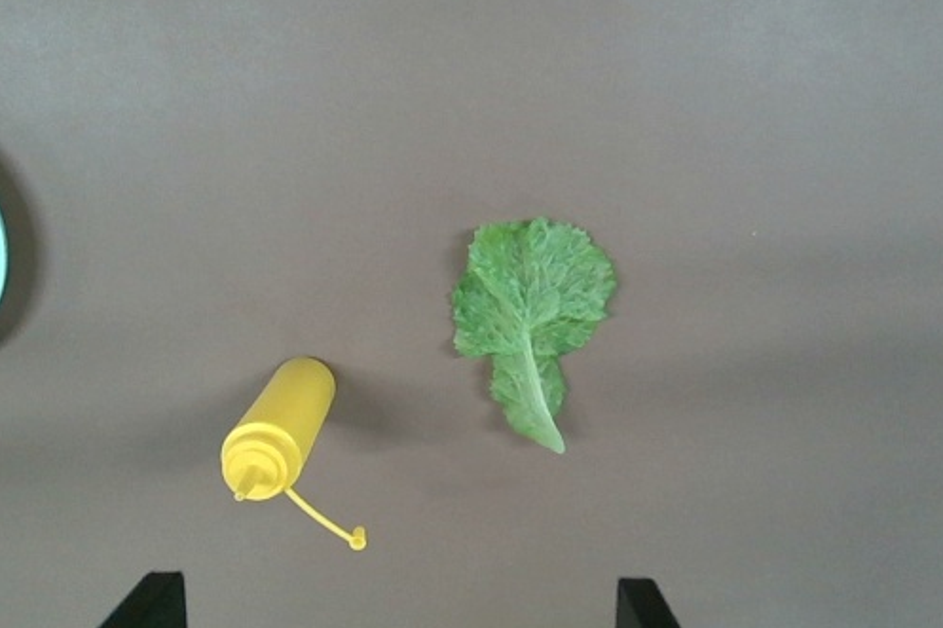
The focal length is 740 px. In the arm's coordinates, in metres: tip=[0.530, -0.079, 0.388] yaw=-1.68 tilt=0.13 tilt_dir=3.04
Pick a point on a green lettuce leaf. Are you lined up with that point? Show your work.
Green lettuce leaf: pixel (534, 291)
Going straight down, the gripper lands at: (435, 279)
Offset right in the image ≈ 0.071 m
Offset up in the image ≈ -0.005 m
Image right, in the arm's axes = (cos(yaw), sin(yaw)) = (cos(-1.68), sin(-1.68)) = (-0.109, -0.994)
Image up, in the arm's axes = (-sin(yaw), cos(yaw)) = (0.994, -0.109)
Move = offset right × image right + offset up × image up = 0.071 × (-0.109, -0.994) + (-0.005) × (0.994, -0.109) = (-0.013, -0.070) m
New position = tip + move = (0.530, -0.079) + (-0.013, -0.070) = (0.517, -0.149) m
Distance to move = √((-0.013)² + (-0.070)²) = 0.071 m
Lined up (within 0.02 m)? 0.071 ≥ 0.02, so no
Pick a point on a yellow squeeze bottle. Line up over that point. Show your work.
Yellow squeeze bottle: pixel (264, 456)
Going straight down, the gripper lands at: (435, 279)
Offset right in the image ≈ -0.095 m
Offset up in the image ≈ -0.075 m
Image right, in the arm's axes = (cos(yaw), sin(yaw)) = (cos(-1.68), sin(-1.68)) = (-0.109, -0.994)
Image up, in the arm's axes = (-sin(yaw), cos(yaw)) = (0.994, -0.109)
Move = offset right × image right + offset up × image up = -0.095 × (-0.109, -0.994) + (-0.075) × (0.994, -0.109) = (-0.064, 0.103) m
New position = tip + move = (0.530, -0.079) + (-0.064, 0.103) = (0.466, 0.024) m
Distance to move = √((-0.064)² + 0.103²) = 0.121 m
Lined up before moving (within 0.02 m)? 0.121 ≥ 0.02, so no
